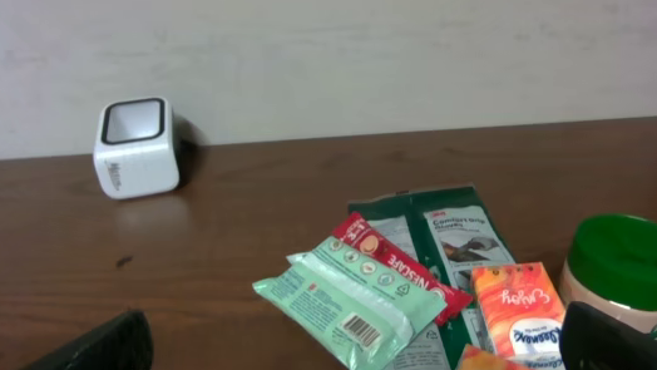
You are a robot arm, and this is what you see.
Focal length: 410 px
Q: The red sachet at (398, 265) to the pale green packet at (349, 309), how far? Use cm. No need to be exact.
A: 6
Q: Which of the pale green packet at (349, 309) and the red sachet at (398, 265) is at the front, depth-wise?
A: pale green packet
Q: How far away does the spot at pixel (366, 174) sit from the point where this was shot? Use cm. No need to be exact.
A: 51
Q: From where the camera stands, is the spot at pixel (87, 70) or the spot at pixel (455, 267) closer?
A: spot at pixel (455, 267)
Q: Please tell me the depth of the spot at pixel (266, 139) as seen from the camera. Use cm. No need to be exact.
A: 63
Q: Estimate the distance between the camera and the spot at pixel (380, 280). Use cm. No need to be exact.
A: 30
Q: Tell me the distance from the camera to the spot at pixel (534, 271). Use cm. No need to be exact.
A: 28
